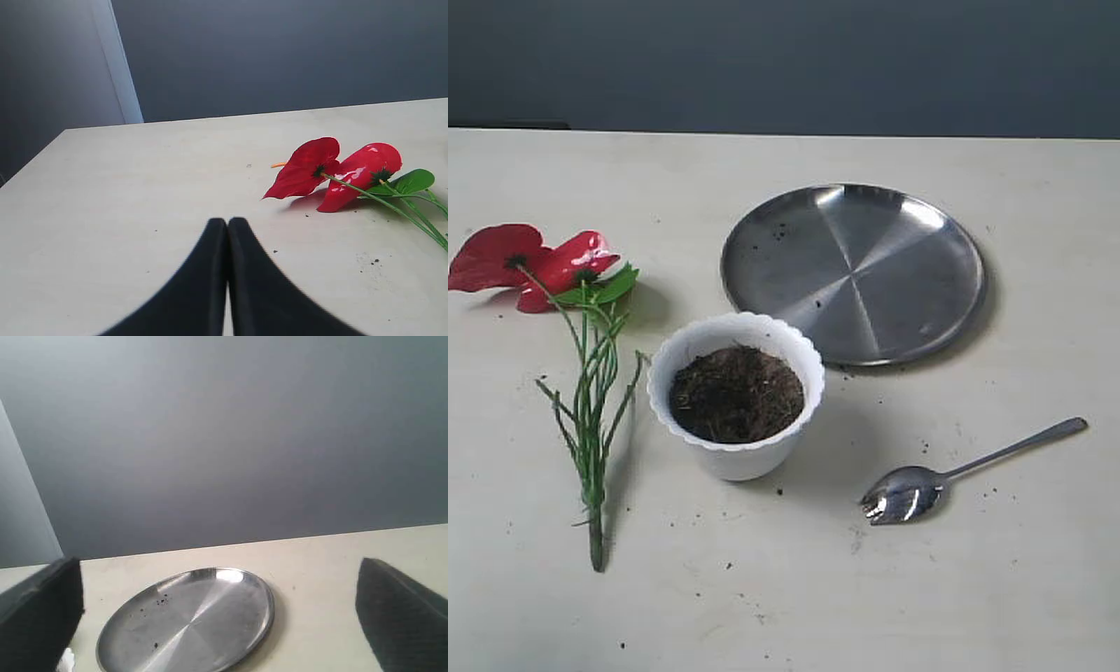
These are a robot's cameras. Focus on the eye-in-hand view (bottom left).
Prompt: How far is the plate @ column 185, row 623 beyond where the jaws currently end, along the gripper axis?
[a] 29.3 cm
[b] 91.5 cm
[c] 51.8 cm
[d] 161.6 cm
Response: [a]

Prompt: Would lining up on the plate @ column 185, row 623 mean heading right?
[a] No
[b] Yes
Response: [a]

